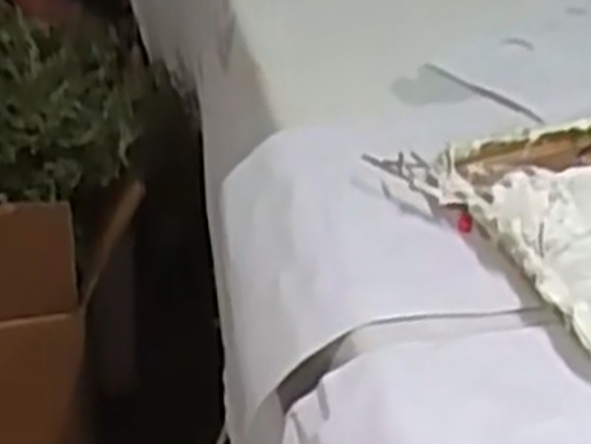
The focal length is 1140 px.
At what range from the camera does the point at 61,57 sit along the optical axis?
0.947 meters

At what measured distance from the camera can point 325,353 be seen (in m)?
0.463

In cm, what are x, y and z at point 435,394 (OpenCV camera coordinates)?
(5.2, 6.5, 42.8)

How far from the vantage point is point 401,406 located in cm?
42.7

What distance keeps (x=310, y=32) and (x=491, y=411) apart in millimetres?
446

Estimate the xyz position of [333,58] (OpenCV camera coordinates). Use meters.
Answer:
(0.027, -0.117, 0.829)

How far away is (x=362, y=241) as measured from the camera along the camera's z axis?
501 millimetres

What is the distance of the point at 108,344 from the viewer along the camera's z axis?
3.961 ft

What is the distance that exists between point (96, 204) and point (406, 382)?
0.531 metres

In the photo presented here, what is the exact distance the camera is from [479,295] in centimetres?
47.5

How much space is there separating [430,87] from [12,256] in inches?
16.39

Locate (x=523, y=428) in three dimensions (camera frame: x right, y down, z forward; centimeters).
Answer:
(8.3, 7.5, 41.5)

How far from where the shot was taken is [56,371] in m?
0.991

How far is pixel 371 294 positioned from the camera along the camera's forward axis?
474 millimetres

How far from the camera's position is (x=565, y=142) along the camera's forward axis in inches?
22.38
